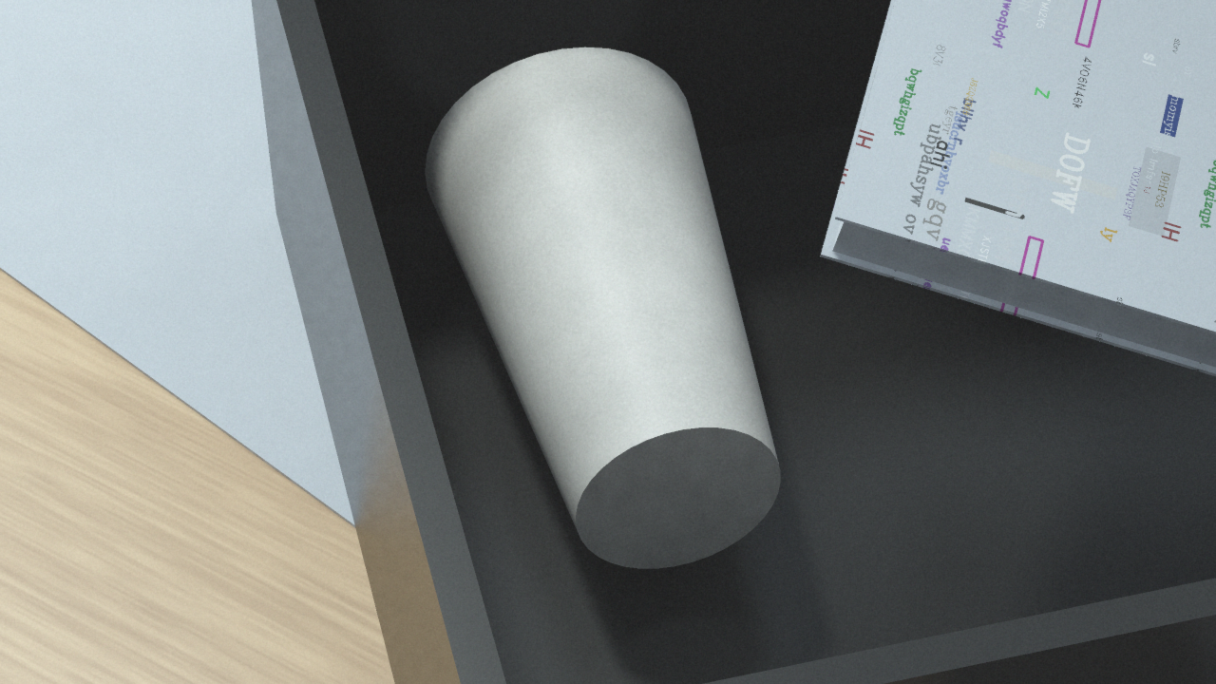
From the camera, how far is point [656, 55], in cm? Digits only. 79.0
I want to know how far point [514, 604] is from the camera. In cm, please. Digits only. 72.0
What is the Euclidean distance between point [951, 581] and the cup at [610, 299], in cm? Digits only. 10.1
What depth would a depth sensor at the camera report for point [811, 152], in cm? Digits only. 81.7
